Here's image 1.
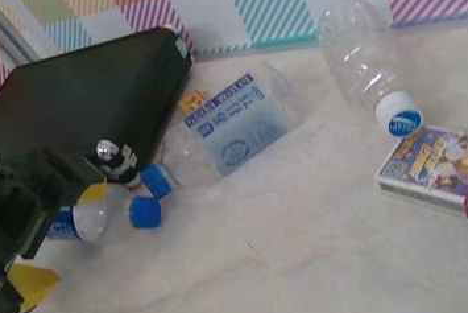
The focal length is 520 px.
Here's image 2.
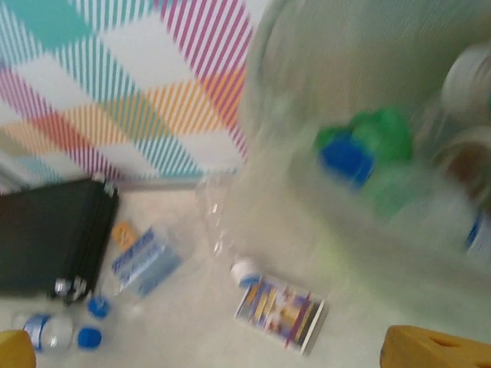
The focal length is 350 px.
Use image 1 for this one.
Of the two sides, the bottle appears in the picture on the right.
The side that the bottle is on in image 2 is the right.
